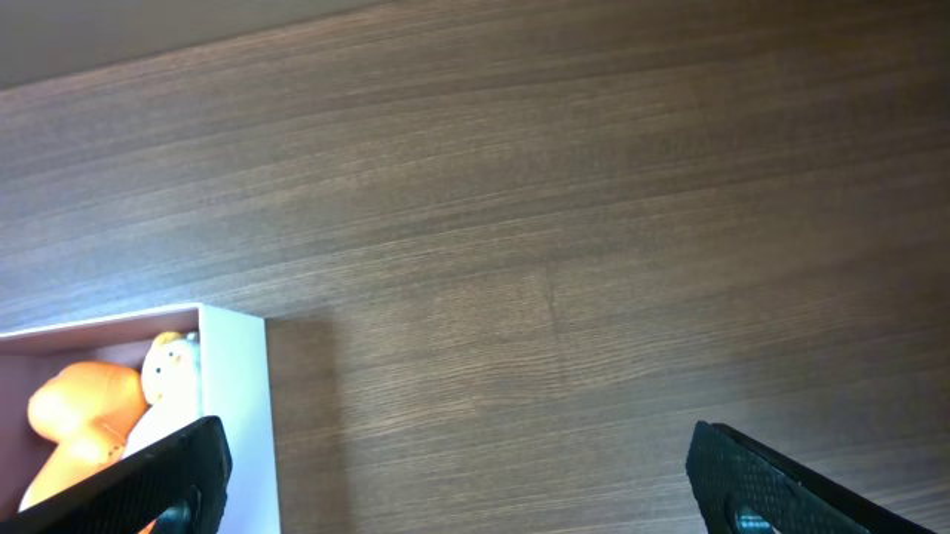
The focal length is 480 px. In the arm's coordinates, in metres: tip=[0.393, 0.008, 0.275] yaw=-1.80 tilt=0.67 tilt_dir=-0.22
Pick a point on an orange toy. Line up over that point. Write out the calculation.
Orange toy: pixel (86, 405)
Going straight down, the gripper lands at: (474, 398)
Gap right in the image ≈ -0.265 m
Gap up in the image ≈ -0.006 m
Image right, in the arm's axes = (cos(yaw), sin(yaw)) = (cos(-1.80), sin(-1.80)) = (-0.227, -0.974)
Image up, in the arm's axes = (-sin(yaw), cos(yaw)) = (0.974, -0.227)
Move = gap right × image right + gap up × image up = -0.265 × (-0.227, -0.974) + (-0.006) × (0.974, -0.227) = (0.054, 0.259) m
New position = tip + move = (0.393, 0.008) + (0.054, 0.259) = (0.447, 0.267) m
Length of the move = √(0.054² + 0.259²) = 0.265 m
Lined up before the move (within 0.02 m)? 0.265 ≥ 0.02, so no
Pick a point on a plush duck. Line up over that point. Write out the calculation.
Plush duck: pixel (172, 358)
Going straight down, the gripper lands at: (474, 398)
Gap right in the image ≈ -0.223 m
Gap up in the image ≈ 0.026 m
Image right, in the arm's axes = (cos(yaw), sin(yaw)) = (cos(-1.80), sin(-1.80)) = (-0.227, -0.974)
Image up, in the arm's axes = (-sin(yaw), cos(yaw)) = (0.974, -0.227)
Move = gap right × image right + gap up × image up = -0.223 × (-0.227, -0.974) + 0.026 × (0.974, -0.227) = (0.076, 0.211) m
New position = tip + move = (0.393, 0.008) + (0.076, 0.211) = (0.469, 0.219) m
Length of the move = √(0.076² + 0.211²) = 0.224 m
Lined up before the move (within 0.02 m)? 0.224 ≥ 0.02, so no
